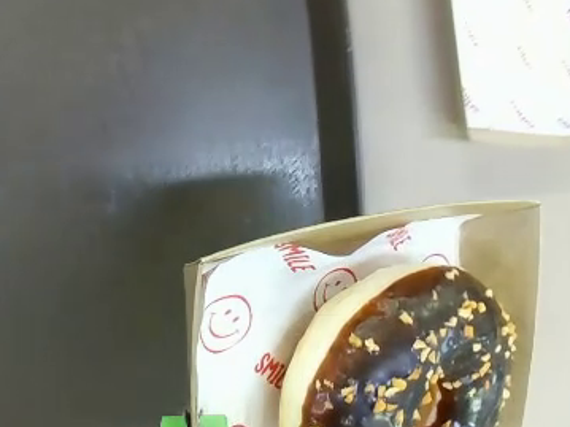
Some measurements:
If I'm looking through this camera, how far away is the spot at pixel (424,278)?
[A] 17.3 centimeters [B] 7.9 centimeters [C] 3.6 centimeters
[A] 17.3 centimeters
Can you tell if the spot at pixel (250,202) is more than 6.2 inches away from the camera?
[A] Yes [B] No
[A] Yes
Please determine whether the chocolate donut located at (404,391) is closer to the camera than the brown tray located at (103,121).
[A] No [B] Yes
[B] Yes
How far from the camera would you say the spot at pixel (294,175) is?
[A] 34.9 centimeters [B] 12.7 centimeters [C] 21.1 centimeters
[A] 34.9 centimeters
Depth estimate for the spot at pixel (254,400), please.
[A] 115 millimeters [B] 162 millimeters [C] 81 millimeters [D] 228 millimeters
[B] 162 millimeters
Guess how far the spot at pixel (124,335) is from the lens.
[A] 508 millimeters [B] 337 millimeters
[B] 337 millimeters
